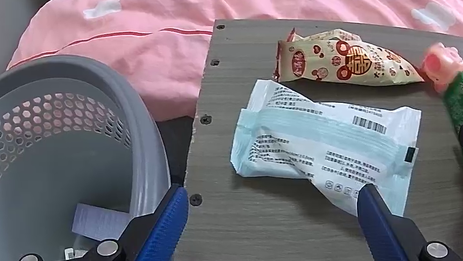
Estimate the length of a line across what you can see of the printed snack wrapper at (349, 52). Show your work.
True size ~ 3.6 cm
Endpoints: (348, 82), (350, 32)
Size in pixels = sqrt((350 - 348)**2 + (82 - 32)**2) = 50 px
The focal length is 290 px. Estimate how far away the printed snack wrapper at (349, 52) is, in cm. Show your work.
Depth = focal length * true size / size in pixels = 290 * 3.6 / 50 = 20.9 cm
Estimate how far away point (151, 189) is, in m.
0.142
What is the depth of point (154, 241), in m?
0.082
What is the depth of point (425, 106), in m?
0.211
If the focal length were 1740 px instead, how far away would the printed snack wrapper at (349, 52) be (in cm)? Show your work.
Depth = focal length * true size / size in pixels = 1740 * 3.6 / 50 = 125.3 cm
